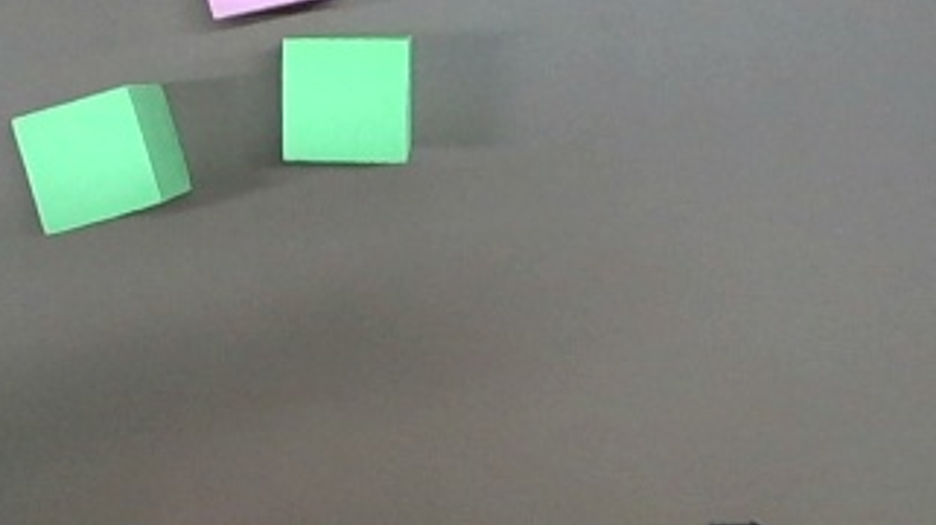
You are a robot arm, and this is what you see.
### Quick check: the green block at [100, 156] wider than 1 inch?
Yes.

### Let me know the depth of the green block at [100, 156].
0.540 meters.

